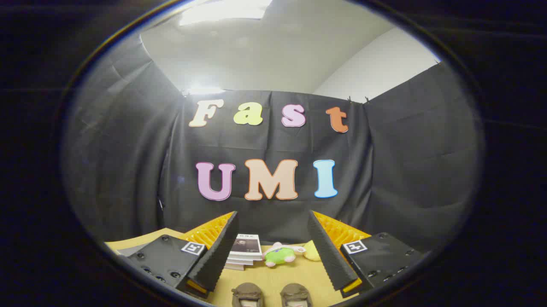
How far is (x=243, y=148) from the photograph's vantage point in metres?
0.98

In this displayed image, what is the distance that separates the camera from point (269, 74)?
1.87m

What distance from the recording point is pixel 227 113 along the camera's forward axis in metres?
1.06

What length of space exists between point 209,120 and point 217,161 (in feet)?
1.37

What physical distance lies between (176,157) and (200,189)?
376mm

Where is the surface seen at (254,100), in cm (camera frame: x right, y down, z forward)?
(-19.7, -57.9, 110.9)

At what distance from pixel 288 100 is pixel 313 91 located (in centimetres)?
158.7

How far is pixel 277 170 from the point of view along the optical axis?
37.15 inches

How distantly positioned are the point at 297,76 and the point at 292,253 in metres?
2.53

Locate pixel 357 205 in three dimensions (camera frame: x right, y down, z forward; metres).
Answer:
(0.615, 0.410, 0.887)

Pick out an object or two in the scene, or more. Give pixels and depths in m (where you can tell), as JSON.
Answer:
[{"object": "tabletop", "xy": [273, 277]}, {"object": "green plush toy", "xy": [279, 254], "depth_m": 0.467}]

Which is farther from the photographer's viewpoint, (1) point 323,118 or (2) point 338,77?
(2) point 338,77

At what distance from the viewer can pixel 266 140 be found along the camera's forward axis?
100.8 centimetres

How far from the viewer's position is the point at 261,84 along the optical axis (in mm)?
2110

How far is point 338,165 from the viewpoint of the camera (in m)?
0.98

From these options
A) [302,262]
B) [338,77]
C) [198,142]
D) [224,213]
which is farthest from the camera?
[338,77]

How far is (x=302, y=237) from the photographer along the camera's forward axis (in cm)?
81.1
